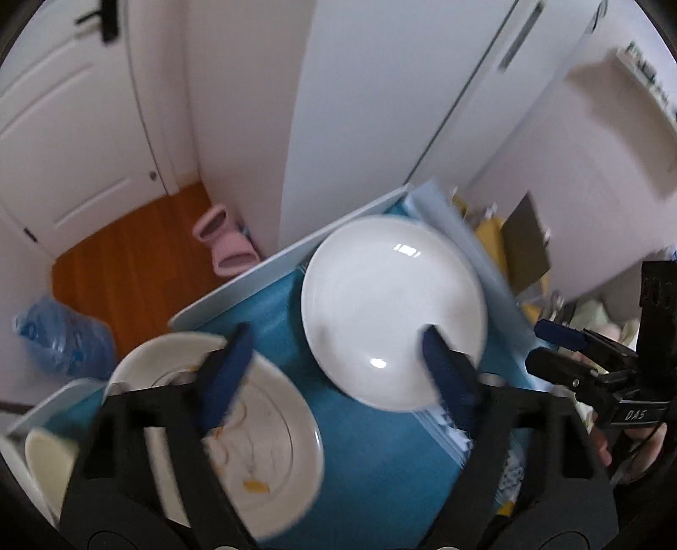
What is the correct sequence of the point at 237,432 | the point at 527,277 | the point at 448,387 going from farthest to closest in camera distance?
1. the point at 527,277
2. the point at 237,432
3. the point at 448,387

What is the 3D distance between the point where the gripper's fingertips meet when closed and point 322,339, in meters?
0.089

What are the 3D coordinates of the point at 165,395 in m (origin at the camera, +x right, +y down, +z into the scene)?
(-0.055, 0.041, 0.063)

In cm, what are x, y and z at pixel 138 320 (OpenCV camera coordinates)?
(-76.4, 20.6, 78.0)

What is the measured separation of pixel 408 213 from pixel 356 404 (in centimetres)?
22.4

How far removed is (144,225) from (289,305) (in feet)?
3.593

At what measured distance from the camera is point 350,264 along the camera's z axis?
0.803 feet

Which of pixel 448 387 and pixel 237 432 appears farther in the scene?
pixel 237 432

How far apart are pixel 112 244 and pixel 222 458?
1.156 m

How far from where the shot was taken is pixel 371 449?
0.687ft

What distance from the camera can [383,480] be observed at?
19.7 centimetres

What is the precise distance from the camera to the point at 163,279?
0.877 meters

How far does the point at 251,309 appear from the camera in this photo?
8.90 inches

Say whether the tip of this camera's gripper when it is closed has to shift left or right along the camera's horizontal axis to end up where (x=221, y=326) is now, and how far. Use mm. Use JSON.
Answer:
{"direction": "left", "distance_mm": 101}

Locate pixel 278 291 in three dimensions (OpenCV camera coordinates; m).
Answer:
(-0.055, 0.022, 0.240)

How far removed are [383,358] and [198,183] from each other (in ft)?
3.995

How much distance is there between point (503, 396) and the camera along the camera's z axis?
2.58 inches

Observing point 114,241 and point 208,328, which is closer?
point 208,328

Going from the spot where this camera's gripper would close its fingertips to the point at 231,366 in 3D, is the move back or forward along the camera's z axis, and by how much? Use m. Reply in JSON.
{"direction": "back", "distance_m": 0.045}

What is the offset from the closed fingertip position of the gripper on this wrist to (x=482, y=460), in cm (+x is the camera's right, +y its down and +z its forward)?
(3.8, 1.6, -8.5)

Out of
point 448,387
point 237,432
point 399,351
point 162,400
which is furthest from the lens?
point 399,351

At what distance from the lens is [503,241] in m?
0.872

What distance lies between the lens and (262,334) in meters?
0.221

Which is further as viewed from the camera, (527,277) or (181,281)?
(181,281)

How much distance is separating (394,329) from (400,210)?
0.143 m

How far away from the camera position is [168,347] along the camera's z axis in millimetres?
151

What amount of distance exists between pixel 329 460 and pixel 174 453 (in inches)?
7.96
